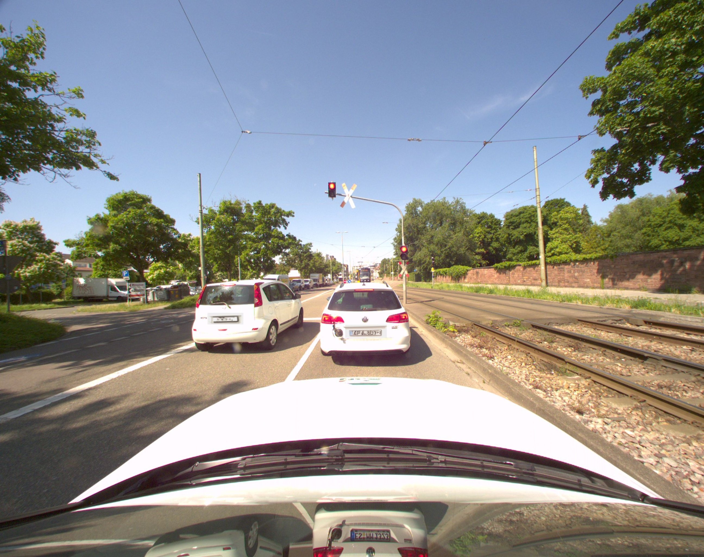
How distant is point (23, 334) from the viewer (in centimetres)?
805

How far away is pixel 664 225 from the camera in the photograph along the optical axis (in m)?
49.8

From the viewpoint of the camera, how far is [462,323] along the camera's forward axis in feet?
25.0

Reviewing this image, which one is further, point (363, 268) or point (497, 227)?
point (497, 227)

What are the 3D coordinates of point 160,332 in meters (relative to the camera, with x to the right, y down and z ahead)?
(-6.58, 1.82, 8.80)

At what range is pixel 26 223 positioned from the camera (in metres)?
29.0

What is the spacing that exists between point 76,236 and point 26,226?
1668cm

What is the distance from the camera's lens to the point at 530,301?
41.4 ft

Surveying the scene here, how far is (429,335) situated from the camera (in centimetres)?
685

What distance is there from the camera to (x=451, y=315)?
9060mm

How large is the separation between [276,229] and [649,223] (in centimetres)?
7094

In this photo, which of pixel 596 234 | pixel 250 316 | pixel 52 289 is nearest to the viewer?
pixel 250 316

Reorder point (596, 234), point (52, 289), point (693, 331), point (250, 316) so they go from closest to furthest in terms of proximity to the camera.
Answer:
point (250, 316), point (693, 331), point (52, 289), point (596, 234)

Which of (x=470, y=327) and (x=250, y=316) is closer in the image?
(x=250, y=316)

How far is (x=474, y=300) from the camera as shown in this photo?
14.1 m

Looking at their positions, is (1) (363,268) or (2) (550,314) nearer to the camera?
(2) (550,314)

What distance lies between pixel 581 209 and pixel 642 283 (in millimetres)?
69039

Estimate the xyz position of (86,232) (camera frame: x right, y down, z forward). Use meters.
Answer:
(-20.34, -3.32, 19.80)

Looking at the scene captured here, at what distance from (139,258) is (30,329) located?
61.0 ft

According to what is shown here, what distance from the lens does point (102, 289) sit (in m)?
34.0

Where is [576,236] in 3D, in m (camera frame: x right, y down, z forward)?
(54.34, -9.78, 65.18)

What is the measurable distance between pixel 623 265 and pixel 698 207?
12.7 feet

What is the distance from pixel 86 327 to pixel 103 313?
9.28m
